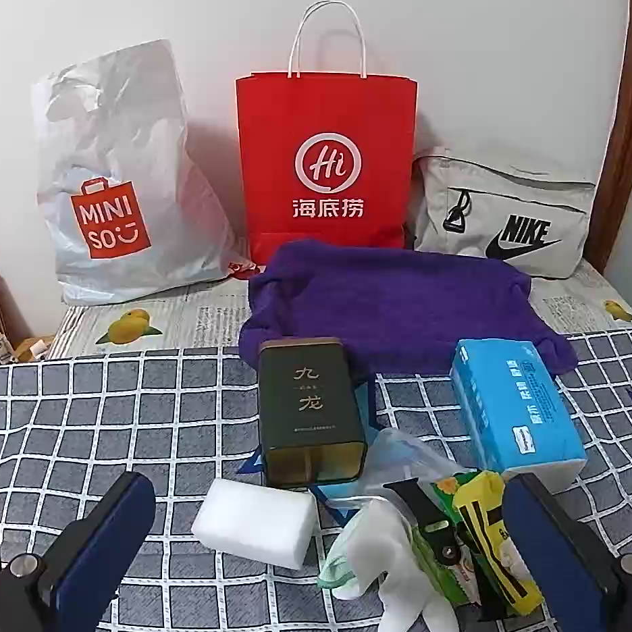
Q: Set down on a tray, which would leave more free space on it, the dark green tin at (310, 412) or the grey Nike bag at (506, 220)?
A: The dark green tin.
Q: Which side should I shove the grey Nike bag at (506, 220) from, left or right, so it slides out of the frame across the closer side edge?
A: Left.
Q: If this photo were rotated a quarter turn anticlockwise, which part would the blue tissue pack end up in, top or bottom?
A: Top.
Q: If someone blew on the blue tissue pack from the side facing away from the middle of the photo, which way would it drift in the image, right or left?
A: Left.
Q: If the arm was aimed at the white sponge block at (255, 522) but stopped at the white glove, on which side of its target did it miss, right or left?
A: Right.
